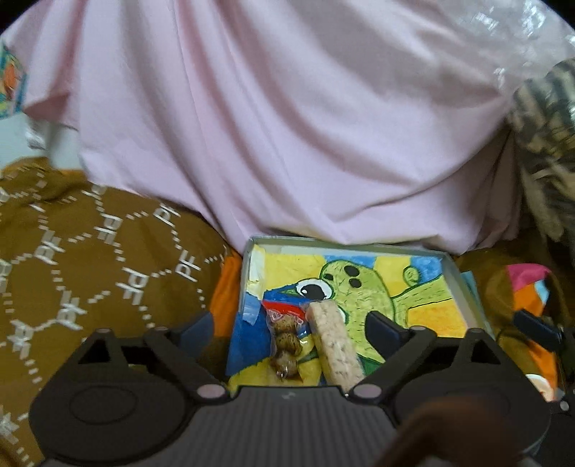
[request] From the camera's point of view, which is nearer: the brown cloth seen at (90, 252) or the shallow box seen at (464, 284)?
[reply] The brown cloth
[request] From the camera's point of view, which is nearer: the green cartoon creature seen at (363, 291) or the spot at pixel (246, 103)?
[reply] The spot at pixel (246, 103)
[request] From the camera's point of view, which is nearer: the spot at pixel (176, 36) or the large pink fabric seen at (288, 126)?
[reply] The spot at pixel (176, 36)
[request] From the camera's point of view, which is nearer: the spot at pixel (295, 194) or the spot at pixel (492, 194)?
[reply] The spot at pixel (295, 194)
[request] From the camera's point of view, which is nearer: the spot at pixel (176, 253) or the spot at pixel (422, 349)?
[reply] The spot at pixel (422, 349)
